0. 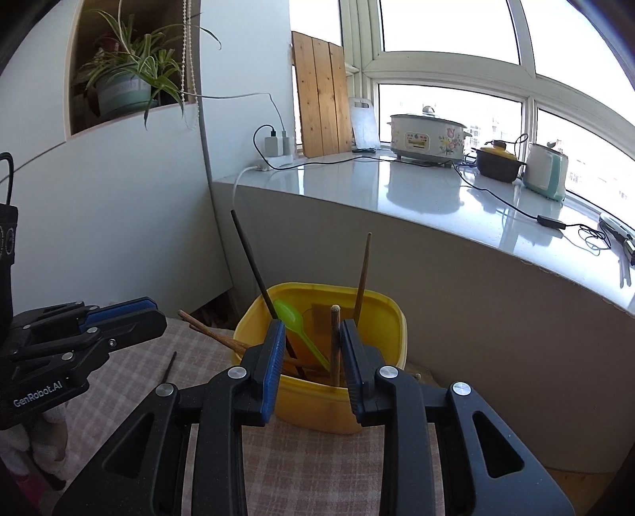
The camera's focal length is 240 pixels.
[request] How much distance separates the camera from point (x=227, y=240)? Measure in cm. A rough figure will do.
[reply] 58 cm
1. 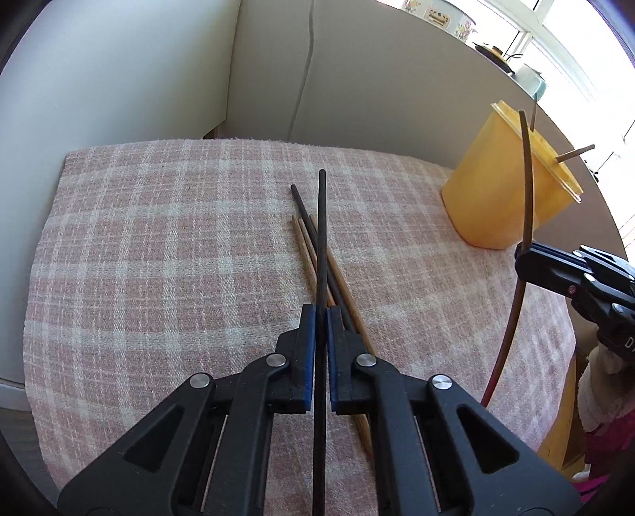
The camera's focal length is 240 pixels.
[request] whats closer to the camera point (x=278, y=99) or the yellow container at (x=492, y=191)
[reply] the yellow container at (x=492, y=191)
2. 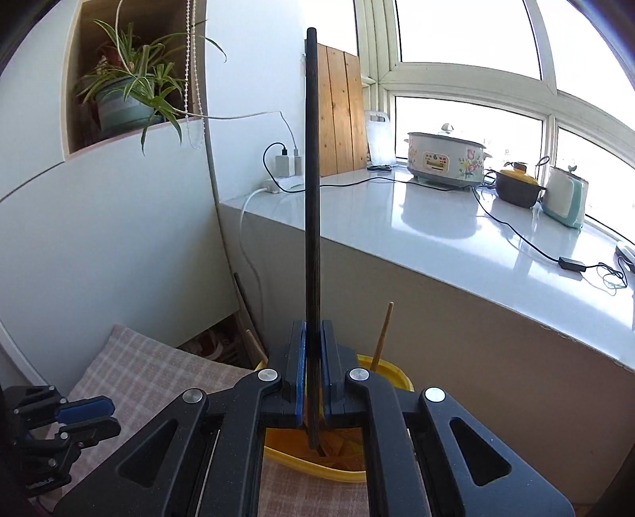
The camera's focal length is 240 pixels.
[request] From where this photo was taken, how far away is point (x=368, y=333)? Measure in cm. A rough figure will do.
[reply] 33 cm
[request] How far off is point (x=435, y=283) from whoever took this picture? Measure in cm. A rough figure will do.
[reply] 24 cm
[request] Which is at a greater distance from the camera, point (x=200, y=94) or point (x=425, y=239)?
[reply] point (x=200, y=94)
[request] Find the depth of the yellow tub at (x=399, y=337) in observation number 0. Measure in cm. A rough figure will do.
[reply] 19 cm
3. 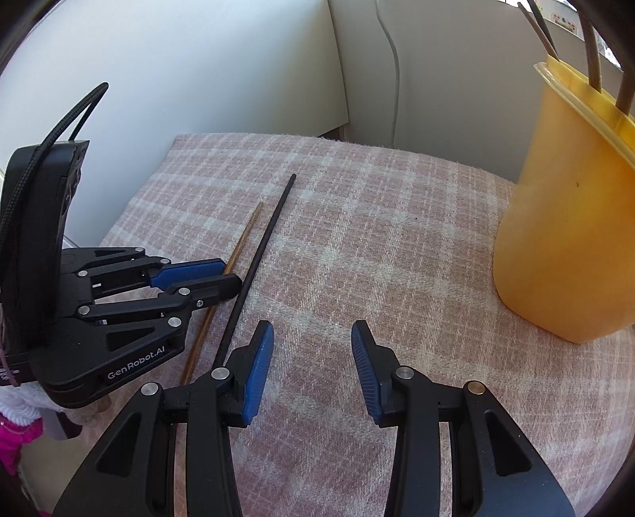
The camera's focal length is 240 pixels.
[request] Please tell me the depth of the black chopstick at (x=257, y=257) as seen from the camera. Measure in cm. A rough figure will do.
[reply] 17 cm
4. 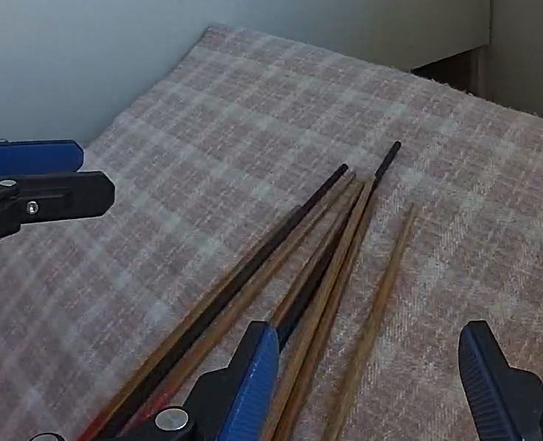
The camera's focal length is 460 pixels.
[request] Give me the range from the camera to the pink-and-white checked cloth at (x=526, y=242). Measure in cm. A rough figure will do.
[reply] 20 cm
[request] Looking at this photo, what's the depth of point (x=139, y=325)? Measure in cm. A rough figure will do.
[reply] 24 cm
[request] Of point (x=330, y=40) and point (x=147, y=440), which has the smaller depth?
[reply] point (x=147, y=440)
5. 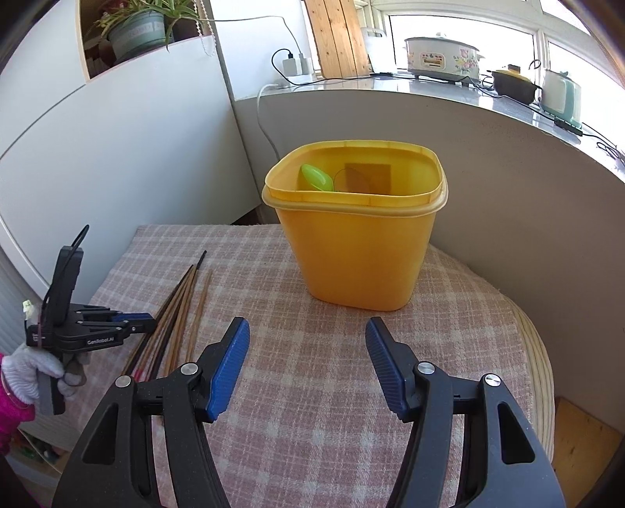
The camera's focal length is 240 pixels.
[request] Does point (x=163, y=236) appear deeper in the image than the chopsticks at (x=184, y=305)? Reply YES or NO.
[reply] YES
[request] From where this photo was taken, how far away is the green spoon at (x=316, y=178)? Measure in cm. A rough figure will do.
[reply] 23 cm
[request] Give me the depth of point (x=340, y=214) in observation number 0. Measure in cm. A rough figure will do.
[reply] 33 cm
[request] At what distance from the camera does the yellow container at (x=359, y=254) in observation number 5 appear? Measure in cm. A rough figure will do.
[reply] 18 cm
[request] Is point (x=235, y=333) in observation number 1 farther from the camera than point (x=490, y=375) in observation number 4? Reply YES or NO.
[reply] YES
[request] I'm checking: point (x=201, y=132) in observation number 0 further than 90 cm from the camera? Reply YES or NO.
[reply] NO
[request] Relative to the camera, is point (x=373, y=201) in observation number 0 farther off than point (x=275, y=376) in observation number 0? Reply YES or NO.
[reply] YES
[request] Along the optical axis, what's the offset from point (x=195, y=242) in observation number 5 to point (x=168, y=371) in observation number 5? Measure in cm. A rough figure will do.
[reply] -16 cm
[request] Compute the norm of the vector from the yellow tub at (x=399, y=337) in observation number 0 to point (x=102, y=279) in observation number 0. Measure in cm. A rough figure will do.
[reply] 55 cm
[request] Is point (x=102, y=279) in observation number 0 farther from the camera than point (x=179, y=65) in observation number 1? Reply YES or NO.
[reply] YES
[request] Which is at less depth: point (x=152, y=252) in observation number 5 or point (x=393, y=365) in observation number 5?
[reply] point (x=393, y=365) in observation number 5
